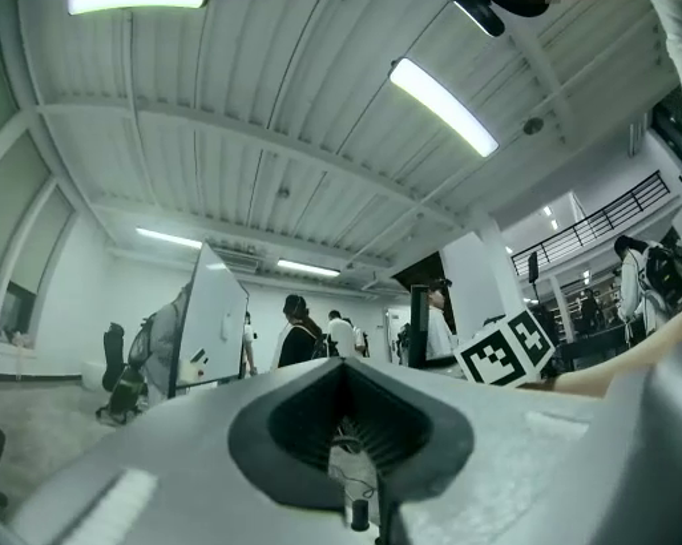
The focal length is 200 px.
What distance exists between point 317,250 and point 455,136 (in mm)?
2487

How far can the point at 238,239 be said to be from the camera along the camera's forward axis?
280.5cm

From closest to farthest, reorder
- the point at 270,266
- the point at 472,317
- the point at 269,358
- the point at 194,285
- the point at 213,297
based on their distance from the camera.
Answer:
the point at 194,285
the point at 213,297
the point at 472,317
the point at 269,358
the point at 270,266

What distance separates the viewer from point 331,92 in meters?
1.24

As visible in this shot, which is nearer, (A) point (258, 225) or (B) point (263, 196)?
(B) point (263, 196)

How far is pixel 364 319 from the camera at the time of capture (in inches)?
187.51

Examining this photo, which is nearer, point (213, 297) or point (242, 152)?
point (213, 297)

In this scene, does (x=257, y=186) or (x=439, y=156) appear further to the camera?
(x=257, y=186)

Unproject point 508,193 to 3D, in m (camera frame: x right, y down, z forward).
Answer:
(2.127, -0.969, 1.987)

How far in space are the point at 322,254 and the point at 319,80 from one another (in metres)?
2.46

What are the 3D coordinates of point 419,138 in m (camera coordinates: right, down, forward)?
(0.759, -1.277, 1.620)

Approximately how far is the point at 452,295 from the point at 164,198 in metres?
4.43

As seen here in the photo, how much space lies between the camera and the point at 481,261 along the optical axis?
2706 mm

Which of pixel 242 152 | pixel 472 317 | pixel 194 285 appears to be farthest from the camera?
pixel 472 317

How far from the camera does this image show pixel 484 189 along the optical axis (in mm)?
2166

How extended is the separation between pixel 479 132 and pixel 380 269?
2854 millimetres

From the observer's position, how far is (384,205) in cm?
252.6

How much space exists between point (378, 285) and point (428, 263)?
135.7cm

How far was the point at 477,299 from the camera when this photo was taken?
2.65m

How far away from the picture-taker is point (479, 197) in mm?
2316

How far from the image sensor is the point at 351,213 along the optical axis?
2.66 m

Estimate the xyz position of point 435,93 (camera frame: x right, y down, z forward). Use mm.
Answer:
(634, -1180, 970)

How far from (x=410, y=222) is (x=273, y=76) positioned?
2.45m
